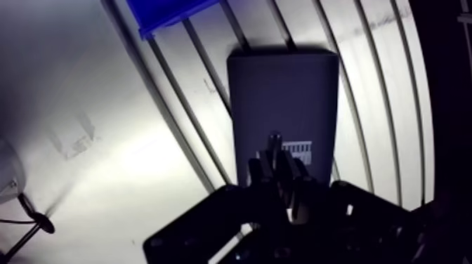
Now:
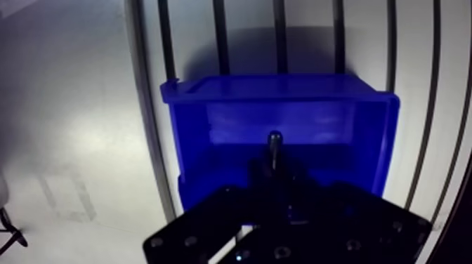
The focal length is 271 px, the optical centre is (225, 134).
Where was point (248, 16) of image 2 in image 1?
out of view
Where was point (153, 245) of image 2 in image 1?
on the gripper
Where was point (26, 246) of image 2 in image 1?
[52, 232]
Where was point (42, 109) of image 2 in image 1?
[34, 53]
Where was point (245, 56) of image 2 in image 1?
out of view
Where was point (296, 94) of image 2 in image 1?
out of view
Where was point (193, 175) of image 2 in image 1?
[147, 17]
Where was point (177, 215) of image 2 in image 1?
[159, 88]
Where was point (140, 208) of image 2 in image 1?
[125, 93]
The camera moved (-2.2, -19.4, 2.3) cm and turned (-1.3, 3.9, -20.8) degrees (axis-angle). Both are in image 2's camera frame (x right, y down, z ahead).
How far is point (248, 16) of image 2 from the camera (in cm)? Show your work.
In image 1: out of view, so can't triangulate
Estimated depth ~ 20.7 cm
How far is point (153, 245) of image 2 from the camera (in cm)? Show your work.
In image 1: it moves with the camera, so can't triangulate
Estimated depth ~ 9.1 cm
